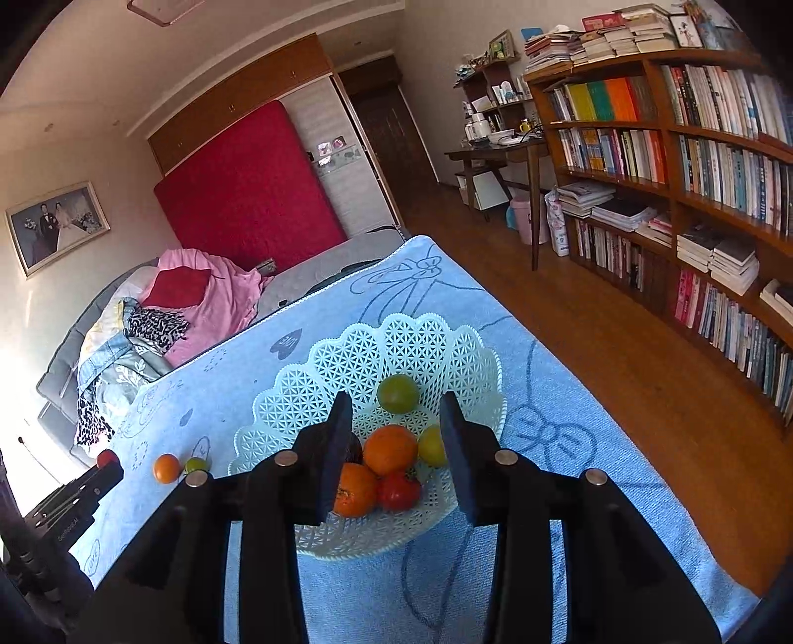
Is the green fruit at pixel column 397, row 392 less wide than 0.016 m?
(A) Yes (B) No
B
Would carrying the red fruit at pixel column 397, row 490 to the white lattice basket at pixel column 441, row 358 move it farther from the camera or closer to the camera?
(A) farther (B) closer
A
In the camera's frame, what displacement brings the green fruit at pixel column 397, row 392 to where the white lattice basket at pixel column 441, row 358 is? Give left/right, up/down and forward/back.
(A) right by 0.037 m, down by 0.026 m, forward by 0.013 m (B) right by 0.037 m, up by 0.026 m, forward by 0.013 m (C) left by 0.037 m, down by 0.026 m, forward by 0.013 m (D) left by 0.037 m, up by 0.026 m, forward by 0.013 m
B
On the screen, to get to the red fruit at pixel column 397, row 490, which vertical direction does the green fruit at pixel column 397, row 392 need to take?
(A) up (B) down
B
